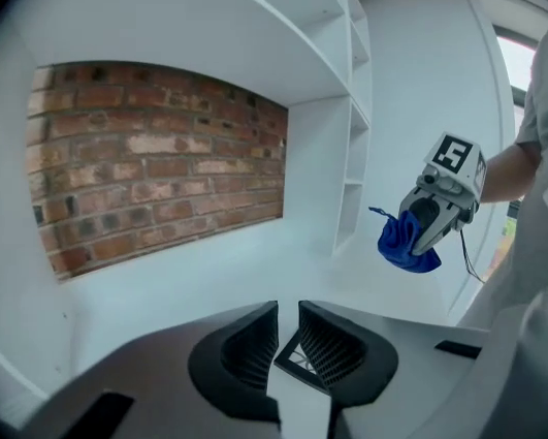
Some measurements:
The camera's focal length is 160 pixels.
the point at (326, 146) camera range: 43.3 centimeters
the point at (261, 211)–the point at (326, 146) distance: 34.8 centimeters
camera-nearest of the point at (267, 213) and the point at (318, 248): the point at (318, 248)
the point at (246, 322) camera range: 7.3 centimeters
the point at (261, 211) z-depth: 63.8 centimeters
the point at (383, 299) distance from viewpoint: 28.8 centimeters
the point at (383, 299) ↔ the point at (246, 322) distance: 36.7 centimeters
